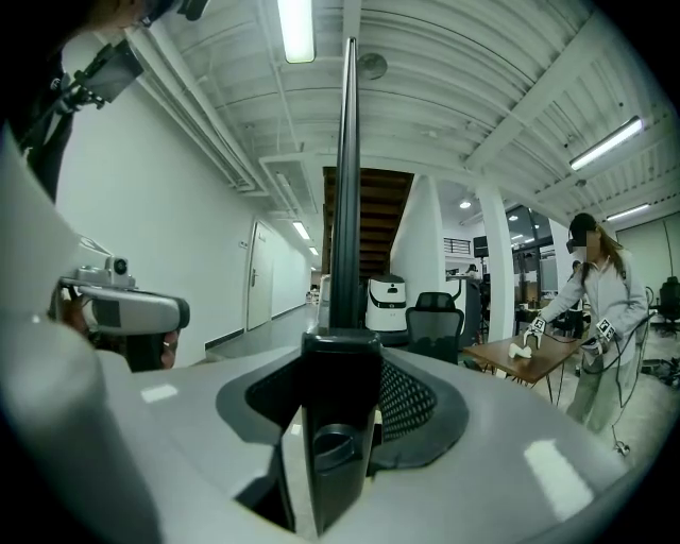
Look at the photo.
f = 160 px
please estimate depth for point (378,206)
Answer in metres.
2.491 metres
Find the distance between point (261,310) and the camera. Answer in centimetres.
316.2 centimetres
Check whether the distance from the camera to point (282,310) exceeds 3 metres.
yes
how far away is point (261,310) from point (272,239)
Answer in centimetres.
163.7 centimetres
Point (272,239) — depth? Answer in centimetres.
357.4 centimetres
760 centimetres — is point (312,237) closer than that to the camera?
yes
